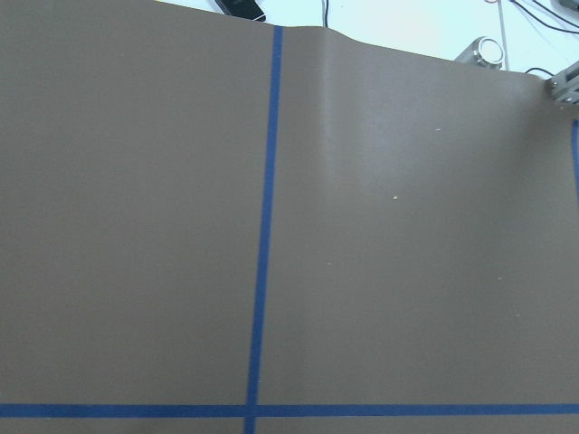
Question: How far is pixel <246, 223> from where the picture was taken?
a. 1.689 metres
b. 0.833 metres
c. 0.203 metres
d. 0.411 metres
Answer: d. 0.411 metres

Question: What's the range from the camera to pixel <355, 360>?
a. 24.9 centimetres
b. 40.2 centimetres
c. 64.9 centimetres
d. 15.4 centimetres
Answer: b. 40.2 centimetres

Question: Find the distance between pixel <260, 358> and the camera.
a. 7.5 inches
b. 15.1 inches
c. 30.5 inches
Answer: b. 15.1 inches

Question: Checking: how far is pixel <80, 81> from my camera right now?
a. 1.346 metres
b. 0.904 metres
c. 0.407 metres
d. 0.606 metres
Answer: c. 0.407 metres

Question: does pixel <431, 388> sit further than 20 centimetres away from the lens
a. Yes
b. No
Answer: a. Yes

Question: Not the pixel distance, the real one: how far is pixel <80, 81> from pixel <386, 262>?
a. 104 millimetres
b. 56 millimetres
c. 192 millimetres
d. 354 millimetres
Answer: d. 354 millimetres

